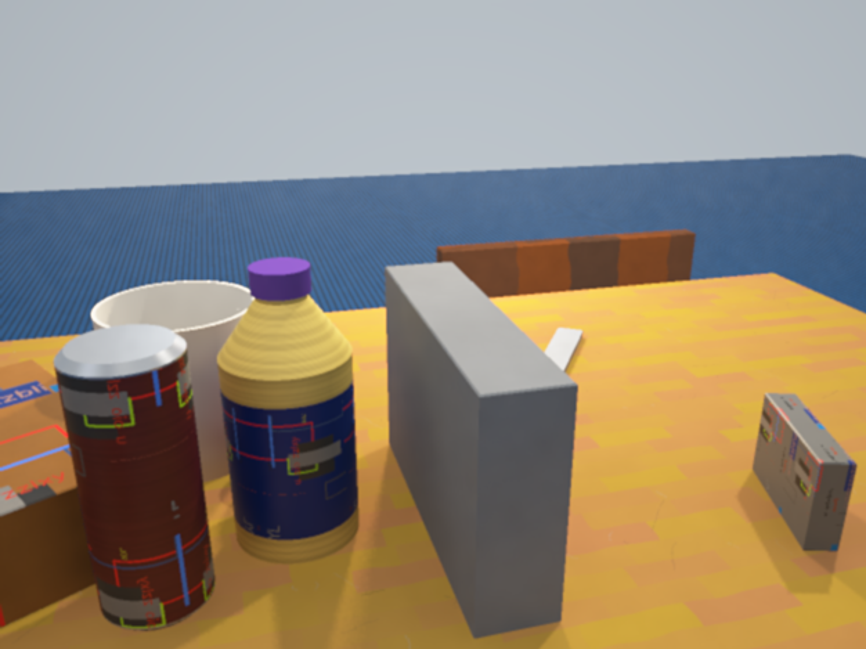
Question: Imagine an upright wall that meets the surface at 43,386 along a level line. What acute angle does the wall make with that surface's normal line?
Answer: 0 deg

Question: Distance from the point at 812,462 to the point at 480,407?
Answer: 0.204m

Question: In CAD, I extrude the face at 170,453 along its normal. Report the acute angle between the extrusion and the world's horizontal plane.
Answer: 0 deg

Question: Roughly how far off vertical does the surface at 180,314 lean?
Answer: 1 deg

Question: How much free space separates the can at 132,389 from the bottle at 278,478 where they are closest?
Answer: 0.022m

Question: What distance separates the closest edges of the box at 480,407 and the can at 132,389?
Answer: 0.112m

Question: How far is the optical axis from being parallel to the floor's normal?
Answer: 69 deg

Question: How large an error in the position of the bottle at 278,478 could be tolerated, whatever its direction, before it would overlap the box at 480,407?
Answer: 0.034m

